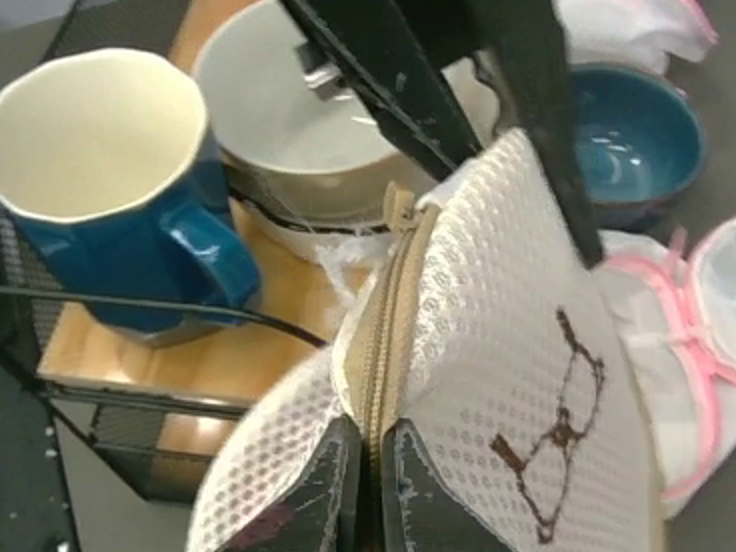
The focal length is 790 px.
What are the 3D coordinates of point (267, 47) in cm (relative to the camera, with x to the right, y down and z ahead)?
(-4.7, -10.6, 37.6)

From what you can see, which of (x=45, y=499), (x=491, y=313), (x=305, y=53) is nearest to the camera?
(x=491, y=313)

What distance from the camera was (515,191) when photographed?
0.18m

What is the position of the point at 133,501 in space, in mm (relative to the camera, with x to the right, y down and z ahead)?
(-149, 143, 493)

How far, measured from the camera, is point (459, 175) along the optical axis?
0.18 m

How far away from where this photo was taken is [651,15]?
1.845 ft

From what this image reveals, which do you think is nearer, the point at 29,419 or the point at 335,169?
the point at 335,169

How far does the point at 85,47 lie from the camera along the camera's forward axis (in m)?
0.39

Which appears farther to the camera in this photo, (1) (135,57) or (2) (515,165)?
(1) (135,57)

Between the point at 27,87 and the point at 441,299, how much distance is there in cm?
21.7

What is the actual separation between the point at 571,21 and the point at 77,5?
0.36m

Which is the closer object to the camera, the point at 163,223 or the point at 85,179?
the point at 163,223

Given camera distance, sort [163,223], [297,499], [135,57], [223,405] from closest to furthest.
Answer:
[297,499], [163,223], [135,57], [223,405]

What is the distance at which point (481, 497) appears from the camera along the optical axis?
0.16 metres

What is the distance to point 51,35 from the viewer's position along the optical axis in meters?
0.76

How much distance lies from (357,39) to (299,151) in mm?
197

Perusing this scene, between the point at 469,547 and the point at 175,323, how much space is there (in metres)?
0.26

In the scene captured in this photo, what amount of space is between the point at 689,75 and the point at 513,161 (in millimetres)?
570

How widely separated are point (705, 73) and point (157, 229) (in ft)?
1.87

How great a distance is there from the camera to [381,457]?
0.404 feet

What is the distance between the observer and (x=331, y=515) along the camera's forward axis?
0.10 metres

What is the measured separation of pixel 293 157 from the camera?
0.38 meters

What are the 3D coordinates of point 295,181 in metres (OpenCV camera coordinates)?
(-0.029, -0.038, 0.322)
